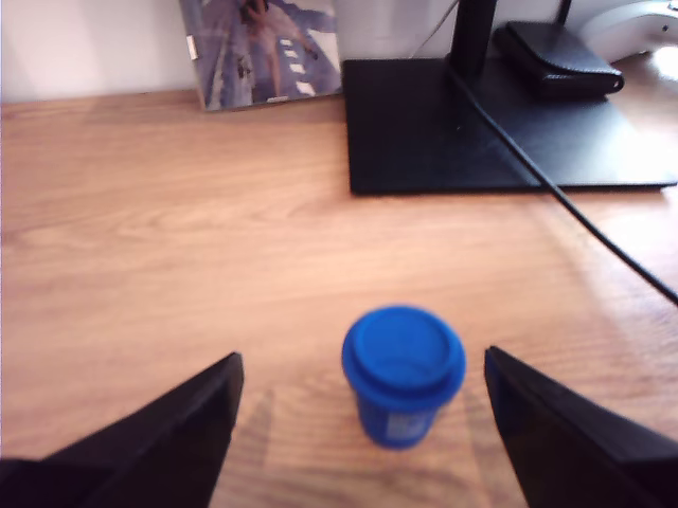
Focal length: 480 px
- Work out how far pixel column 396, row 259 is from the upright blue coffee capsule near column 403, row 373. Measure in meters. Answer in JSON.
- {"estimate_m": 0.101}
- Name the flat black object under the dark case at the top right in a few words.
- The base of a stand
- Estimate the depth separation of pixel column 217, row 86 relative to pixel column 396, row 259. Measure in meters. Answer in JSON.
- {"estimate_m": 0.105}
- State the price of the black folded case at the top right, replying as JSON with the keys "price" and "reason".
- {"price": null, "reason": "The price can't be told from the photo."}
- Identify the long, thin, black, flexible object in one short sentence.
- It is a black cable.
